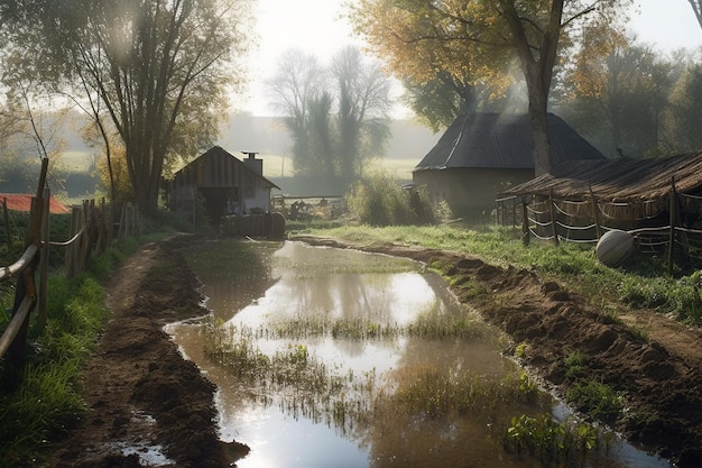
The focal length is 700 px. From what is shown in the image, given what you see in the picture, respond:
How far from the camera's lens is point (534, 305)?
1230 cm

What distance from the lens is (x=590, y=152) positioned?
39.5 meters

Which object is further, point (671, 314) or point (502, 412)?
point (671, 314)

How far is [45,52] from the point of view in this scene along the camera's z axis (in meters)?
30.5

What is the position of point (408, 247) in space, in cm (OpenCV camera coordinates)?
(214, 50, 2586)

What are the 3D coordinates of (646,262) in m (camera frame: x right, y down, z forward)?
(6.55, 0.62, 15.47)

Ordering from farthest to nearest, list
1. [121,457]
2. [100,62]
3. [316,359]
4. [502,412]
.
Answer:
[100,62]
[316,359]
[502,412]
[121,457]

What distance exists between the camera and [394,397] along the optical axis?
8258 mm

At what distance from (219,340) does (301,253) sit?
15.8 meters

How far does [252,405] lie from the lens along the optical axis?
802 centimetres

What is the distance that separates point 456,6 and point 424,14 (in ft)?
6.55

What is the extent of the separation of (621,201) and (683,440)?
37.0 ft

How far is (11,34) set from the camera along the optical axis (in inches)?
1160

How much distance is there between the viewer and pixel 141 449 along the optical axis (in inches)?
253

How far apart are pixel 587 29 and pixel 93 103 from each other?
23.5 m

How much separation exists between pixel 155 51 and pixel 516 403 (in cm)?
2864

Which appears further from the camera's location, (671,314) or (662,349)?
(671,314)

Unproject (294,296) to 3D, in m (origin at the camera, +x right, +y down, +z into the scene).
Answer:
(-1.29, 1.43, 15.95)

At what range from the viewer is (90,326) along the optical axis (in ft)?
33.6

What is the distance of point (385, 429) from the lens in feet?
23.9

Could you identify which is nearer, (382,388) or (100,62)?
(382,388)

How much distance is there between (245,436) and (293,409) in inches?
33.8

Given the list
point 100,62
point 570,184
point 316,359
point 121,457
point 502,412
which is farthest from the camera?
point 100,62
